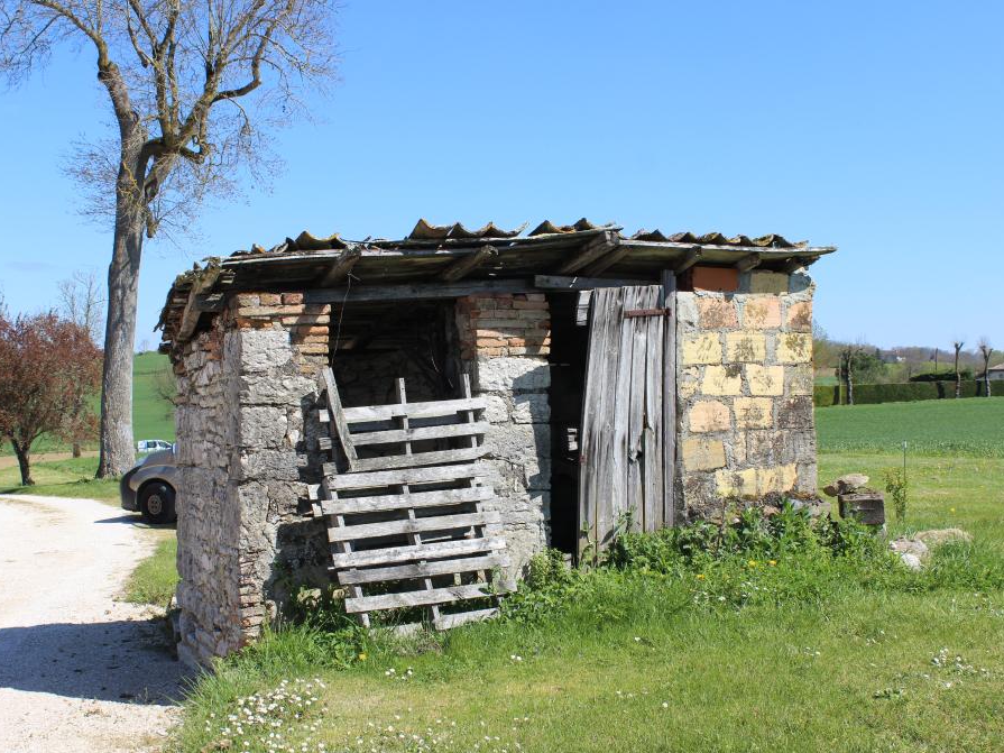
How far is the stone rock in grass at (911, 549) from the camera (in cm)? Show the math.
Endpoints: (889, 549), (928, 550)
Physical size ≈ 33.6 cm
Size in the image = √((928 − 889)² + (550 − 549)²) = 39 px
Focal length ≈ 970 px
Distance = focal length × physical size / size in the image = 970 × 33.6 / 39 = 835.7 cm
